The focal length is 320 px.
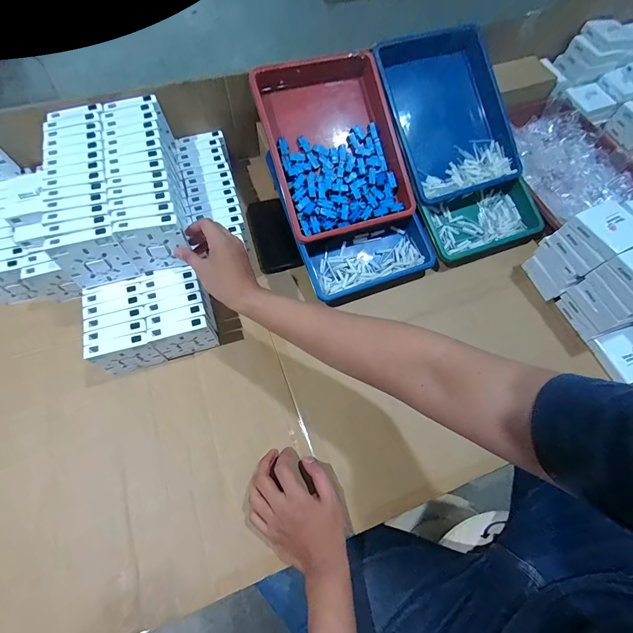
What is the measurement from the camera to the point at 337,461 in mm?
487

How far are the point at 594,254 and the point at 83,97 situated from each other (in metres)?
2.590

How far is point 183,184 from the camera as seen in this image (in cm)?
58.3

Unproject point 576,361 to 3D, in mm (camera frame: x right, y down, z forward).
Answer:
(456, 80, 563)

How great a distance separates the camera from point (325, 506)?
430mm

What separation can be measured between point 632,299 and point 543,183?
1.080ft

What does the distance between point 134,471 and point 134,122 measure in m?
0.545

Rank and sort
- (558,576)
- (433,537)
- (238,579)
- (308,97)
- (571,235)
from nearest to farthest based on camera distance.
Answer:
(558,576), (238,579), (571,235), (308,97), (433,537)

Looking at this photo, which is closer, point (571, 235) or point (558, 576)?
point (558, 576)

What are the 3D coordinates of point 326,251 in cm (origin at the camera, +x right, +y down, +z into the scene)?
(1.9, -12.4, 61.4)

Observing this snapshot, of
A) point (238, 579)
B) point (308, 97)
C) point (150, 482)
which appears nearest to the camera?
point (238, 579)

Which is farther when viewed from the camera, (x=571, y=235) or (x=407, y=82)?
(x=407, y=82)

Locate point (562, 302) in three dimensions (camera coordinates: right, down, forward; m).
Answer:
(0.452, -0.025, 0.589)

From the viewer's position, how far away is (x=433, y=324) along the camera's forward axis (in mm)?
664

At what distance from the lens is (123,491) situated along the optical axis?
467mm

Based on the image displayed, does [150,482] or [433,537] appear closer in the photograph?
[150,482]

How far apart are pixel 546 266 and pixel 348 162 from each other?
1.354 feet

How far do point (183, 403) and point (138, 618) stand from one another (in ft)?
0.882

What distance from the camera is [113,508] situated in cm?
45.5

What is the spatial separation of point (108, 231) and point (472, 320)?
63.6 centimetres

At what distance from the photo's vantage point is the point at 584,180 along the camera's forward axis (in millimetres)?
679

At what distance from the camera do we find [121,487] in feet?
1.537

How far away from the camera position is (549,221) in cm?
63.2
